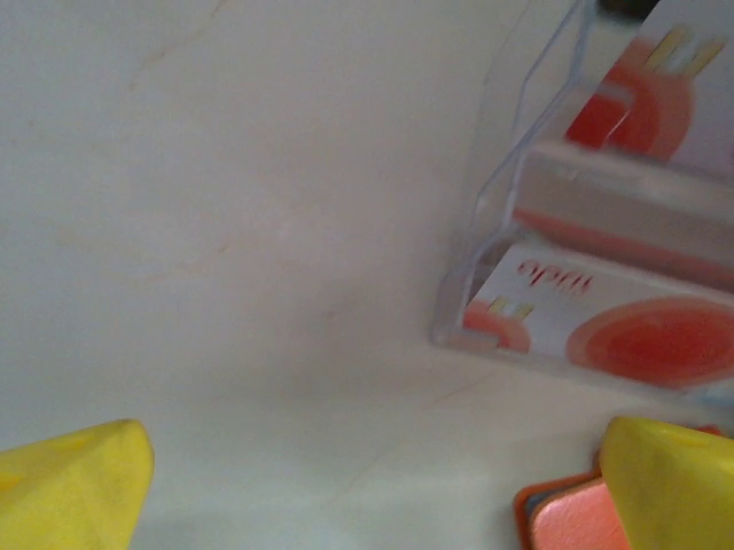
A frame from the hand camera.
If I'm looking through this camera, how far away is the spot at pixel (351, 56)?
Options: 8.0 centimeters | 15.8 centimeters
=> 15.8 centimeters
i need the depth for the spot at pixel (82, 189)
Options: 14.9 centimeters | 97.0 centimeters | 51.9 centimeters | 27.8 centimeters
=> 14.9 centimeters
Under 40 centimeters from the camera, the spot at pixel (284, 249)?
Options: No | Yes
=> Yes
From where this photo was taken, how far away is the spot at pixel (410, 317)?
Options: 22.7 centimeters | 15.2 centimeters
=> 15.2 centimeters
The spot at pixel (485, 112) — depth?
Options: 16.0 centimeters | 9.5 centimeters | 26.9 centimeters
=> 16.0 centimeters
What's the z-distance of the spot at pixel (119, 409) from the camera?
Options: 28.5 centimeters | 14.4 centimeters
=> 14.4 centimeters
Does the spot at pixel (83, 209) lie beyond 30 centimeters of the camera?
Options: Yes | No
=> No
